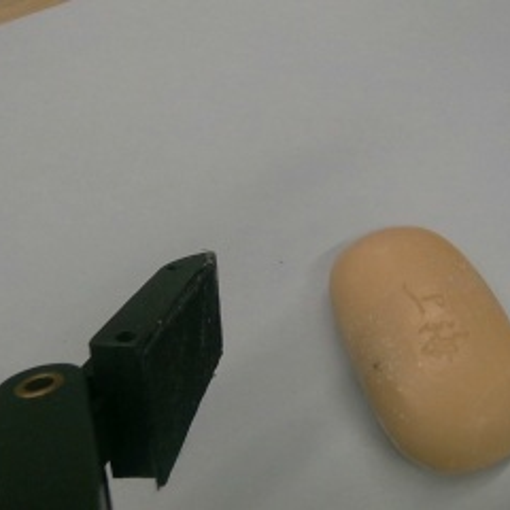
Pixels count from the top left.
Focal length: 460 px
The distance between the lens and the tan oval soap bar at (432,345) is 15.0 cm.
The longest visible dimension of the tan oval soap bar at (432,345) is 8.9 cm.
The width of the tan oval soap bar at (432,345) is 5.6 cm.
